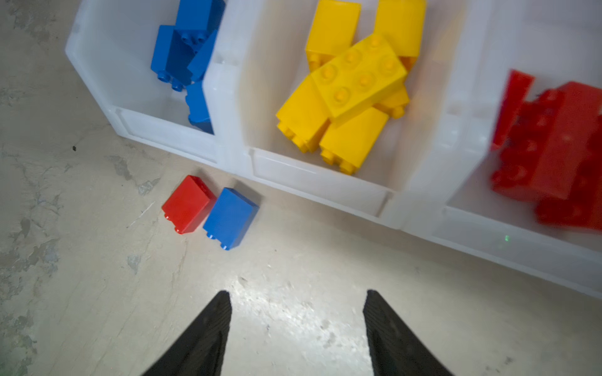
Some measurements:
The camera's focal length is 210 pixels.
What move in the plane perpendicular to the gripper's axis makes the tool tip face the blue lego at [197, 67] head-on? Answer in a sentence.
Answer:
The horizontal and vertical correction to target the blue lego at [197, 67] is 8.1cm to the left and 9.0cm up.
I need to point straight at the small yellow brick at [348, 141]. How much left/right, how much up/down? Answer in a sentence.
Answer:
The alignment correction needed for the small yellow brick at [348, 141] in the gripper's own frame is 3.7cm to the right and 4.6cm up.
Is the blue block at [235, 210] positioned to the left or right of the gripper in this frame? Answer in a sentence.
Answer:
To line up with the blue block at [235, 210], the gripper must shift left.
Teleop check — nudging the hand 10cm forward, would it still be short of the small yellow brick at [348, 141]? True or false?
Answer:
false
Let me know the depth of the blue block at [235, 210]. Answer in a sentence.
Answer:
The blue block at [235, 210] lies at roughly 17.9cm from the camera.
In the approach direction, what's the distance between the fingertips and the blue lego at [197, 67]? Answer in a sentence.
Answer:
In the gripper's forward direction, the gap from the tips to the blue lego at [197, 67] measures 13.9cm.
